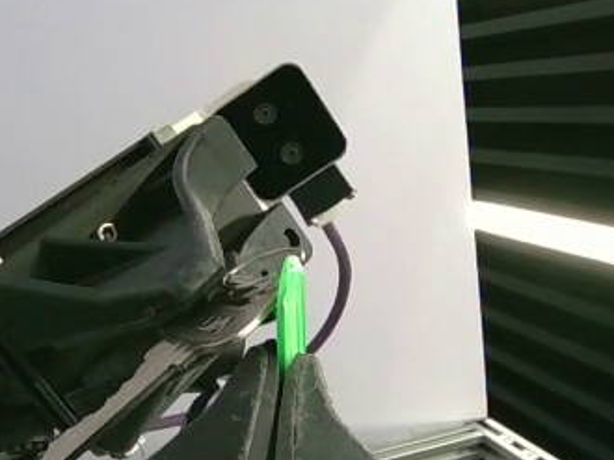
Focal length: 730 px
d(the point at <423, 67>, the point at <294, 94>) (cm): 50
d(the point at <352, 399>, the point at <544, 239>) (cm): 181
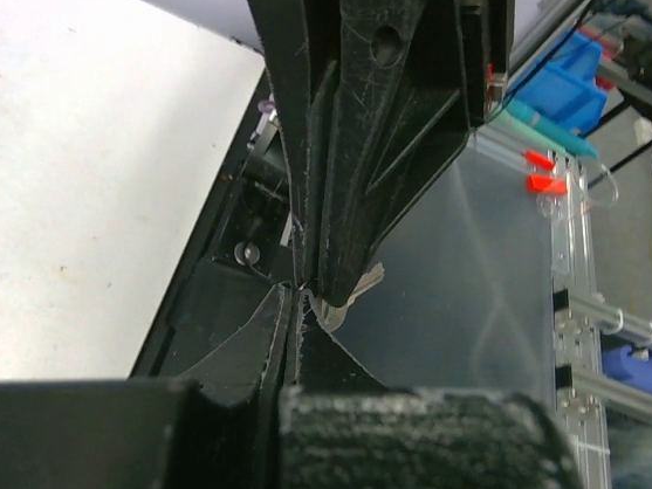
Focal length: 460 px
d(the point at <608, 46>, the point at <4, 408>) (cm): 142
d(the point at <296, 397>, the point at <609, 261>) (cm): 236
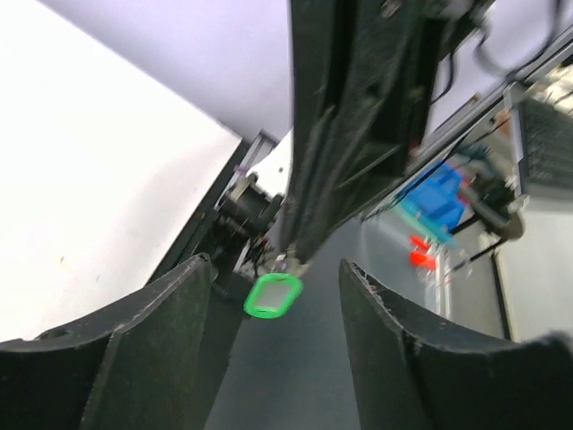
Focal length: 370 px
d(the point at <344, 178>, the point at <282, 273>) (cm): 5
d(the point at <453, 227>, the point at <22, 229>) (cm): 100
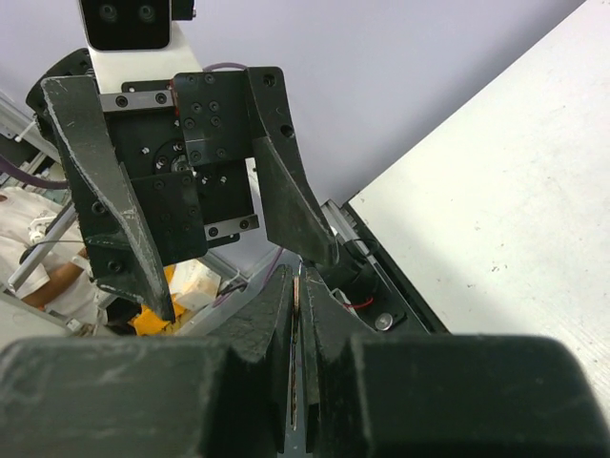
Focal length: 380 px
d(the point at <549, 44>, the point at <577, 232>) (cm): 46
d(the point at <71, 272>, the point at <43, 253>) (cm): 64
